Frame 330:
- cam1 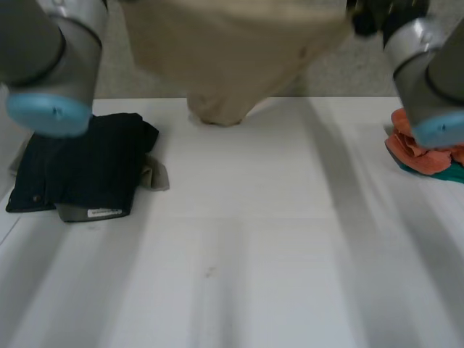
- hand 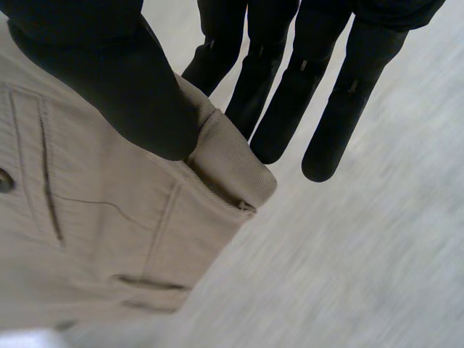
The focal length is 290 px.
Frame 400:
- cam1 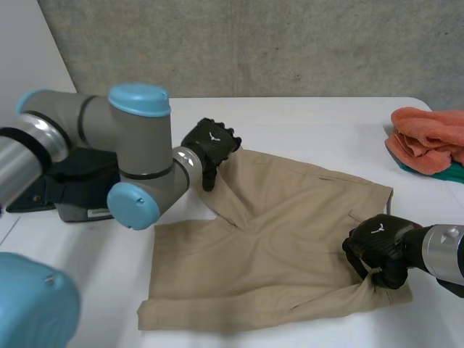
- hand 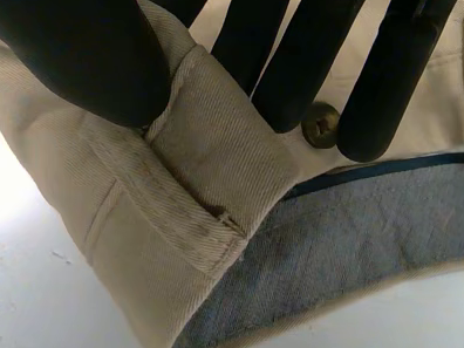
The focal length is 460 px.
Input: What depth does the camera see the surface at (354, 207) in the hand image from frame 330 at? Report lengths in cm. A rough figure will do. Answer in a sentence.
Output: The picture puts the surface at (354, 207) in the hand image from frame 330 at a depth of 49 cm.
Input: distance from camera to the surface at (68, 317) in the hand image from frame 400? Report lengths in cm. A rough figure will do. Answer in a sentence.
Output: Along the camera's viewing axis, the surface at (68, 317) in the hand image from frame 400 is 17 cm out.
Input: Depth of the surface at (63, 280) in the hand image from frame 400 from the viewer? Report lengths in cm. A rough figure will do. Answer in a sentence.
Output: The distance between the camera and the surface at (63, 280) in the hand image from frame 400 comes out to 17 cm.
